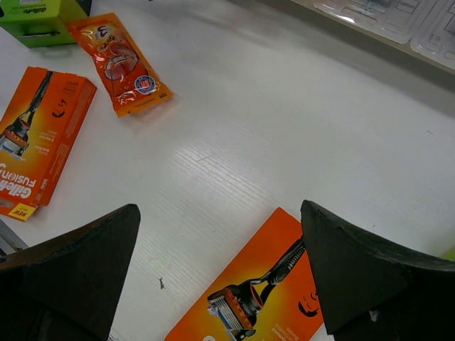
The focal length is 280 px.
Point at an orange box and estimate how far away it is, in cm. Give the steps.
Location: (45, 115)
Endpoints: (2, 214), (61, 73)
Apparent size = sqrt((61 - 2)**2 + (214 - 73)**2) = 153 px
True size ~ 19.2 cm
Depth = focal length * true size / apparent size = 280 * 19.2 / 153 = 35.1 cm
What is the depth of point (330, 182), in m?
0.303
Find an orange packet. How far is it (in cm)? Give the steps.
Location: (135, 88)
Endpoints: (98, 72), (138, 49)
Apparent size = sqrt((138 - 98)**2 + (72 - 49)**2) = 46 px
True size ~ 6.2 cm
Depth = focal length * true size / apparent size = 280 * 6.2 / 46 = 37.7 cm
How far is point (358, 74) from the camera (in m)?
0.328
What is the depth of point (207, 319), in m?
0.265
